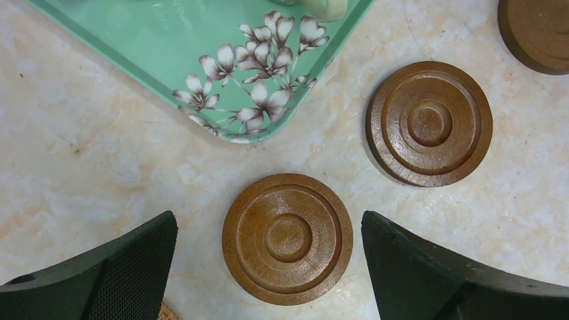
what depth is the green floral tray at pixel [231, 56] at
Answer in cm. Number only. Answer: 27.5
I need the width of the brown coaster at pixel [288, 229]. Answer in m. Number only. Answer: 0.108
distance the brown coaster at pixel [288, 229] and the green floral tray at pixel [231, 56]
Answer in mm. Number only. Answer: 156
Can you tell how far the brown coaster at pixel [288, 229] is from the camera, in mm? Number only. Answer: 271
